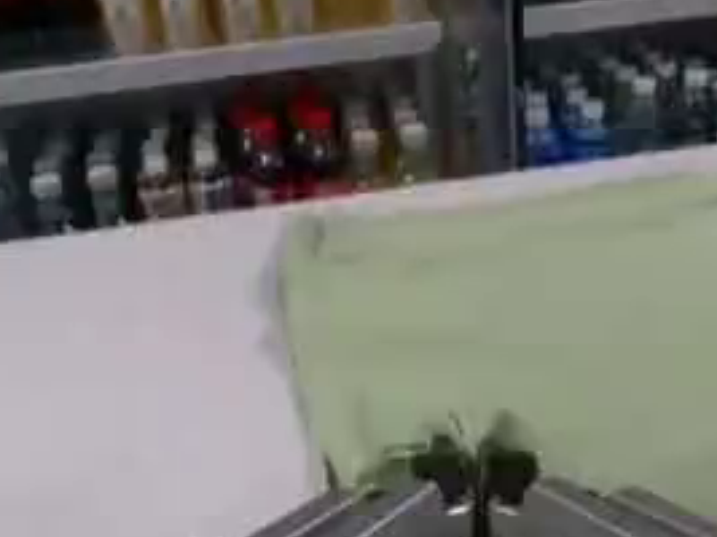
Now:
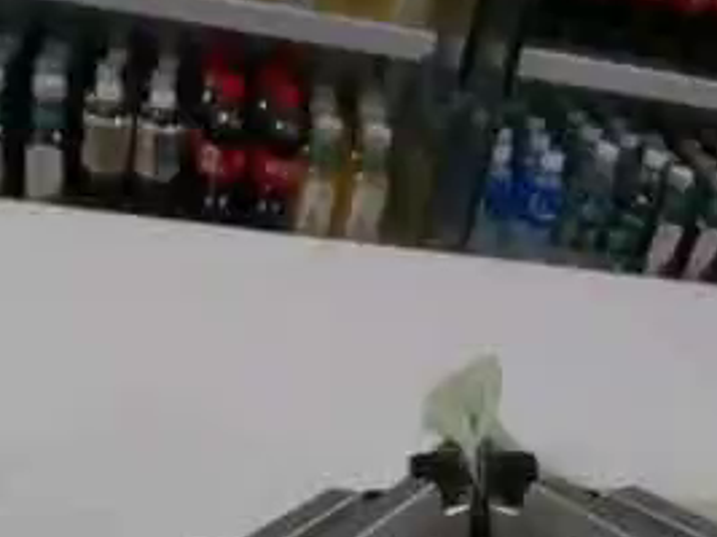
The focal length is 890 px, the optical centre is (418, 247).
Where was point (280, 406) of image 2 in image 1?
[277, 347]
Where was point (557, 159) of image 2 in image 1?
[597, 108]
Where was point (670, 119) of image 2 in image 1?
[705, 37]
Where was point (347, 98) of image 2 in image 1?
[380, 107]
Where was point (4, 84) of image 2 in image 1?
[61, 186]
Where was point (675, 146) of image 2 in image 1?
[716, 61]
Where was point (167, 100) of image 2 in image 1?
[210, 158]
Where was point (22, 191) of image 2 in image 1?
hidden
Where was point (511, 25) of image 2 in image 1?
out of view
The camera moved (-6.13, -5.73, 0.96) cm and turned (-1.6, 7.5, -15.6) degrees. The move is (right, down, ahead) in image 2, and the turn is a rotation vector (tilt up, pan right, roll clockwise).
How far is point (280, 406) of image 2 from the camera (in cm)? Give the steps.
Same point in image 1: (277, 347)
Lens distortion: small
Without the rotation = (277, 347) rotated by (1.6, -7.5, 15.6) degrees = (137, 266)
Parallax in x = 137 − 280 = -143 px
Pixels from centre = 137 − 418 = -281 px
Depth = (focal length × move right − pixels from centre × move ahead) / parallax = (890 × (-6.13) − (-281) × 0.96) / (-143) = (-5455.7 − (-269.76)) / (-143) = -5185.94 / (-143) = 36.3 cm
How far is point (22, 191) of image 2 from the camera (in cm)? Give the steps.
Same point in image 1: hidden, so can't triangulate
Estimated depth ≈ 118.1 cm
